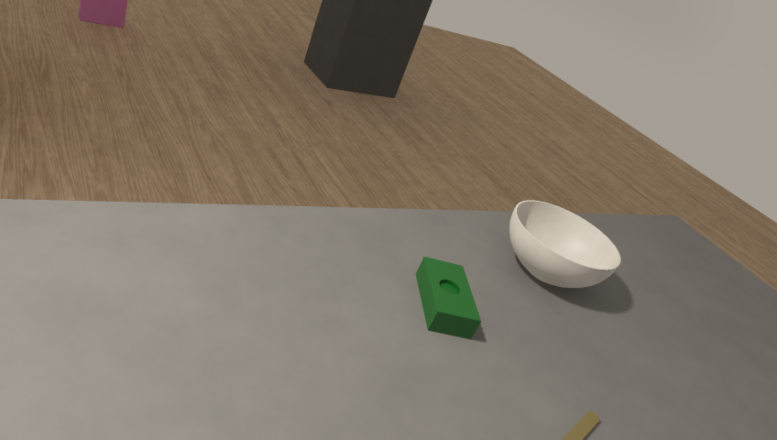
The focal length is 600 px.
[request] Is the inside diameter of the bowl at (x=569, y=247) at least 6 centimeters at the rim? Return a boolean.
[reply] True
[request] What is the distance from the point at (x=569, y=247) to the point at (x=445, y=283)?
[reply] 22 centimeters
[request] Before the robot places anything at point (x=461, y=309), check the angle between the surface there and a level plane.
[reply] 0 degrees
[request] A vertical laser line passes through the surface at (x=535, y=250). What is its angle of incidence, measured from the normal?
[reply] 81 degrees
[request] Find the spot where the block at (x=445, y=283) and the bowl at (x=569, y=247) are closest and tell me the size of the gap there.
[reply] 8 centimeters
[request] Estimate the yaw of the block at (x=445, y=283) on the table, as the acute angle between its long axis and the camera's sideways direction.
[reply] 84 degrees
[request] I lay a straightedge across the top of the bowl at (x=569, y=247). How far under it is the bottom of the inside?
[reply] 5 centimeters
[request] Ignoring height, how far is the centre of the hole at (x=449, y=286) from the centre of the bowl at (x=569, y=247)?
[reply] 18 centimeters
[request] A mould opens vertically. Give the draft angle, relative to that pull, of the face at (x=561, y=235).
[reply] 33 degrees
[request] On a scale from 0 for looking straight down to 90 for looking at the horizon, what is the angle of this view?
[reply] 61 degrees
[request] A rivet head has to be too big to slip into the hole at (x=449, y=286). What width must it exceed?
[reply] 2 centimeters
